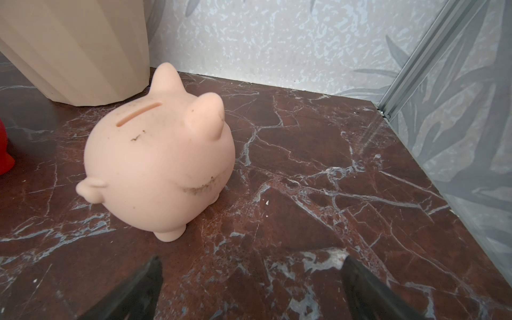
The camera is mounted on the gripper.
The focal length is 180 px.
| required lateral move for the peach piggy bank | left |
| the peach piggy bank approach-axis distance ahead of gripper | 4.0 cm |
